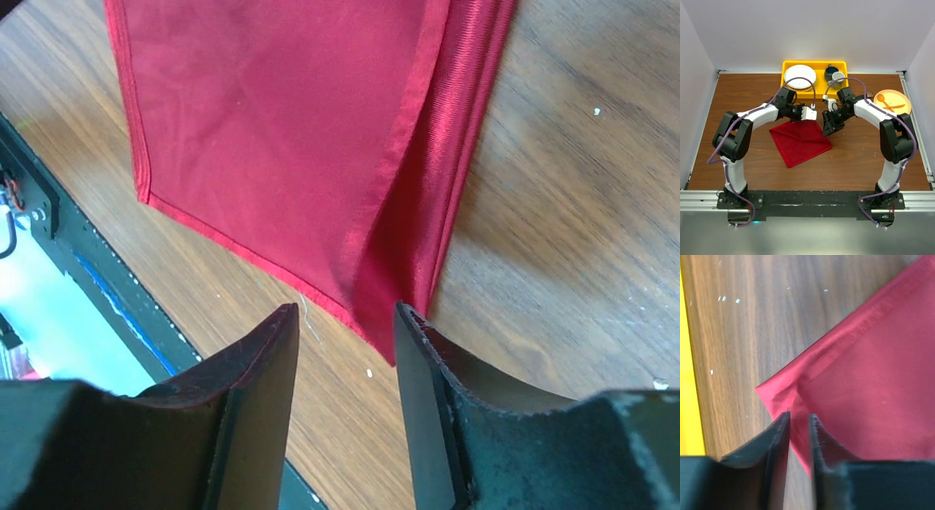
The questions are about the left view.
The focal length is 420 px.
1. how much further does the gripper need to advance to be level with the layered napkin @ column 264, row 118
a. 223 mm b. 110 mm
b
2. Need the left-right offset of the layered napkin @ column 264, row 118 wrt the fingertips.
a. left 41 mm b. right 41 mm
a
